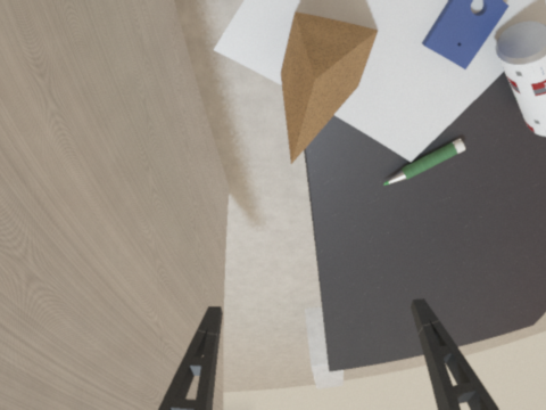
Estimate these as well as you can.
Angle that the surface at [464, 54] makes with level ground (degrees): 0°
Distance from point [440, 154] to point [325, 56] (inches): 9.8in
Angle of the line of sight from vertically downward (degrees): 46°
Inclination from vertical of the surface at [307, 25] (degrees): 0°
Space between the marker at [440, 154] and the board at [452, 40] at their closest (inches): 3.8in
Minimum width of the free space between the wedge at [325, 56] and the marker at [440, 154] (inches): 5.2in
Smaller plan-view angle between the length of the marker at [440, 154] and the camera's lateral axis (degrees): 36°
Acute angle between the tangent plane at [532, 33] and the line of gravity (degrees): 0°
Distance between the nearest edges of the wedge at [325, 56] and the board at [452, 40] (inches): 1.9in
